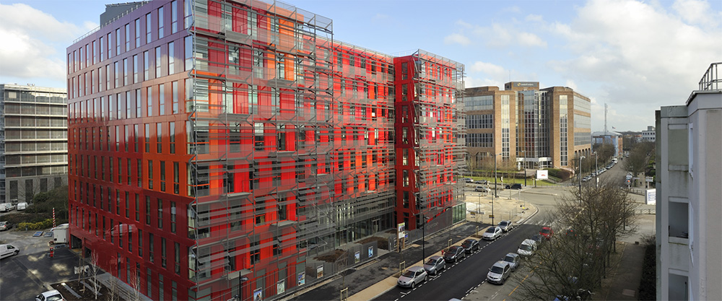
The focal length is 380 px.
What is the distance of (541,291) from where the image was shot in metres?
20.8

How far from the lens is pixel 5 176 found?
205 ft

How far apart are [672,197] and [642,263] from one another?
24.8m

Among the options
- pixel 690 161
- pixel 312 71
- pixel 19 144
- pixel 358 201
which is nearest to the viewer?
pixel 690 161

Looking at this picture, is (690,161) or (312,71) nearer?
(690,161)

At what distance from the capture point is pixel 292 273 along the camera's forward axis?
2748 cm

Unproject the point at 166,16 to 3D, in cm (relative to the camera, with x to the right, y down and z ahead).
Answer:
(-1241, -852, 2416)

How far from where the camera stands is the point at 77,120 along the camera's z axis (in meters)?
36.7

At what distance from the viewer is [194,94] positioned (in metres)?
21.8

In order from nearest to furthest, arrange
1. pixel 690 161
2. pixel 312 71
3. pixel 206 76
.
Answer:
pixel 690 161
pixel 206 76
pixel 312 71

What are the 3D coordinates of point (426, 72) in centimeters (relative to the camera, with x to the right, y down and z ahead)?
(770, -919, 4466)

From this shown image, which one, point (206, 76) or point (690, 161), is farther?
point (206, 76)

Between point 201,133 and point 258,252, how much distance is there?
889 centimetres

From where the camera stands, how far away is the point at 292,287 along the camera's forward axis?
27281 mm

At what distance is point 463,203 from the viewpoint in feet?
166

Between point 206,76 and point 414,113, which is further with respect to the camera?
point 414,113

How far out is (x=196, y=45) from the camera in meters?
22.2

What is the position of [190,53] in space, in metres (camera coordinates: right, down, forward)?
(-10.07, -5.73, 22.44)

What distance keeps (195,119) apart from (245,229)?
7.62 metres

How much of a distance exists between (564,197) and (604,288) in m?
31.1

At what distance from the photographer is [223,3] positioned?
23.3 meters

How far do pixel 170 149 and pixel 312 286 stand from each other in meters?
14.0

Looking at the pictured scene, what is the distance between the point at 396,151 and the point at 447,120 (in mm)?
8785
